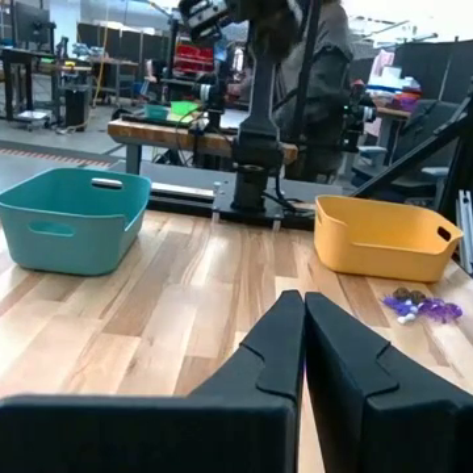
Question: Is the basket near 365,251's width bigger than 30 centimetres? True or false?
Answer: false

Question: From the camera, how far is the basket near 365,251? Use a full sentence.
Answer: Looking through the camera, the basket near 365,251 is about 59.8 centimetres away.

